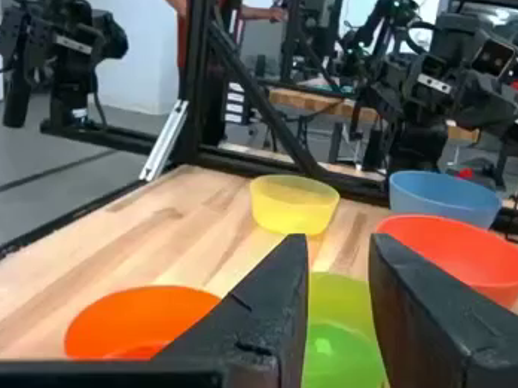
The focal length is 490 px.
Want the green bowl near (343,375) closer to the image centre? Push it from which side, right or left?
Options: left | right
-> right
To fix the centring error on the green bowl near (343,375), should the camera be rotated right or left?
Options: right | left
-> right
Pulling the orange bowl near (128,326) to centre it in the picture: is the leading edge its right or left side?
Options: left | right
-> right
